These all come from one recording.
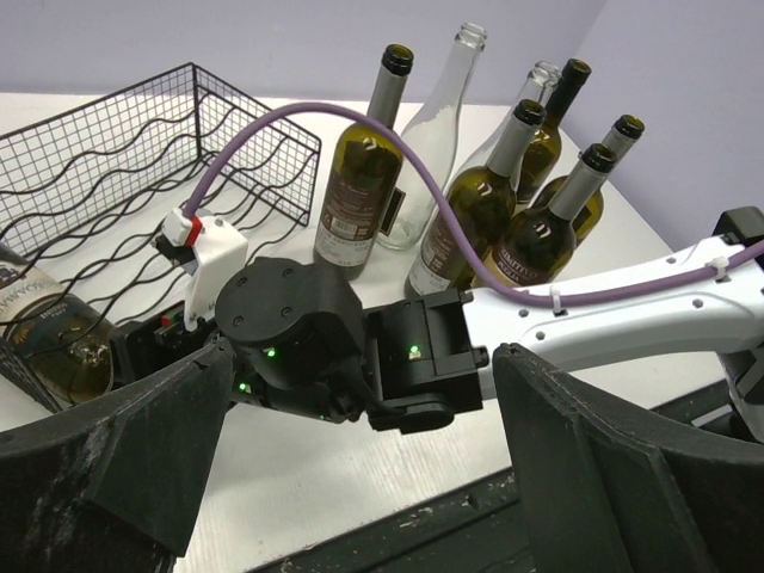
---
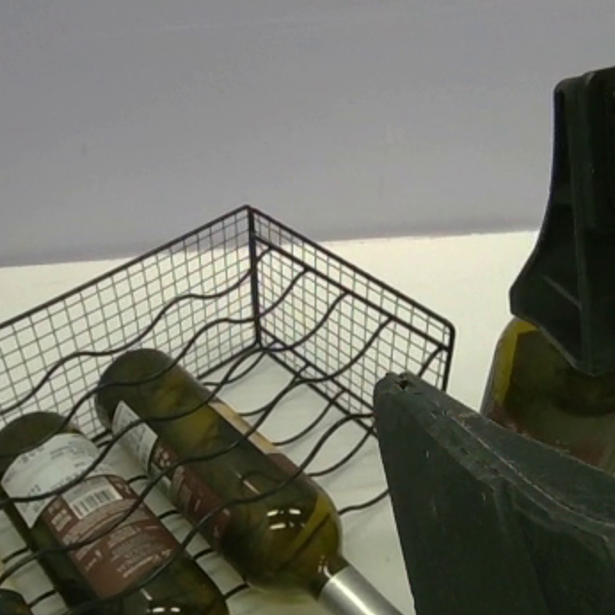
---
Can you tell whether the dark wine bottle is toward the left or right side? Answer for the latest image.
right
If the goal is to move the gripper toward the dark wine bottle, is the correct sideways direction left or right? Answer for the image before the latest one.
left
